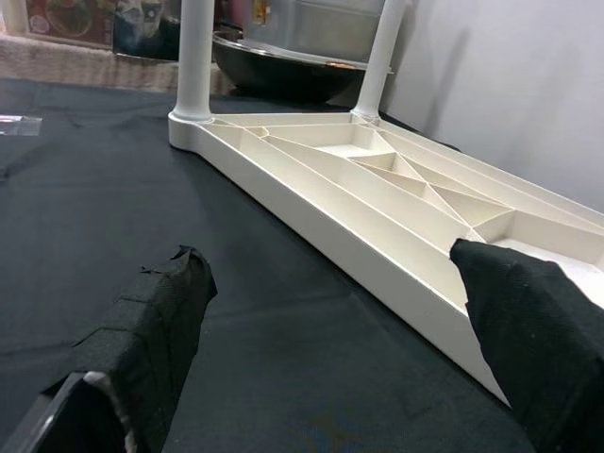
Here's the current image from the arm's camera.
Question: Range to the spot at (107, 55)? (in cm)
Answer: around 87.3 cm

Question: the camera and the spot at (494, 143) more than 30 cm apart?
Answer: yes

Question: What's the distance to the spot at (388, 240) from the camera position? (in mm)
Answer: around 278 mm

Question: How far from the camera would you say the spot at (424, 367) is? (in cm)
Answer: around 21.6 cm

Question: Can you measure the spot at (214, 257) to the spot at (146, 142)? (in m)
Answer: around 0.232 m

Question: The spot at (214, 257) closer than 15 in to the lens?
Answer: yes

